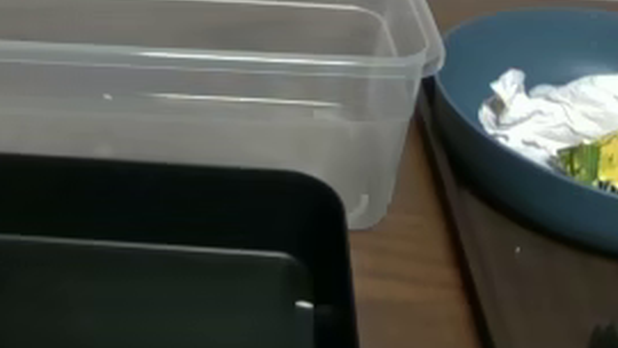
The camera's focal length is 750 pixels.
Between the point at (x=397, y=152) and the point at (x=545, y=28), the one that lies farther from the camera is the point at (x=545, y=28).
The distance between the lens and the point at (x=44, y=161) is 12.6 inches.
When the point at (x=17, y=97) and the point at (x=127, y=14) are compared by camera distance, the farther is the point at (x=127, y=14).
When the point at (x=614, y=165) and the point at (x=12, y=51) are compared by distance to the camera, the closer is the point at (x=12, y=51).
